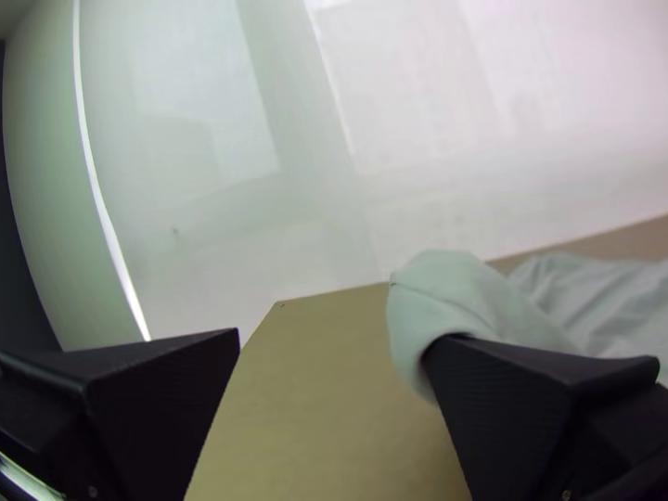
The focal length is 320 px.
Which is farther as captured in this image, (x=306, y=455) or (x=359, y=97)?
(x=359, y=97)

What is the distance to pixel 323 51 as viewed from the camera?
496 millimetres

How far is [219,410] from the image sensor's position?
311 mm

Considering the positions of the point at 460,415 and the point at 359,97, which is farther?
the point at 359,97

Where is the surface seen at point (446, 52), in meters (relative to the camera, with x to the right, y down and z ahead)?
(0.203, -0.357, 0.470)

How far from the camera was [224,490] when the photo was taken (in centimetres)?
19.7

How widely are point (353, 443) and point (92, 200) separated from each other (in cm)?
83.0

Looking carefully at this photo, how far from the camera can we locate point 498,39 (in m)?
0.444

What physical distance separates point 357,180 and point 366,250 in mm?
130

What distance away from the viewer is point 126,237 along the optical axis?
2.169 feet

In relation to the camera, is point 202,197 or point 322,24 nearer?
point 322,24

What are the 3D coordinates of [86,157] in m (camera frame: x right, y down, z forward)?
(-0.631, -0.242, 0.614)

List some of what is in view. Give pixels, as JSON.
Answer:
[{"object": "t-shirt", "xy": [453, 301]}]

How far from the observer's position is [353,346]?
38.6 centimetres

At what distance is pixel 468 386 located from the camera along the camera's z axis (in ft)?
0.244

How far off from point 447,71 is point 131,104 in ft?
2.169

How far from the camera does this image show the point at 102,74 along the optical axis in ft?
1.780

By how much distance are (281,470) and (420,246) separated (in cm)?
45.0
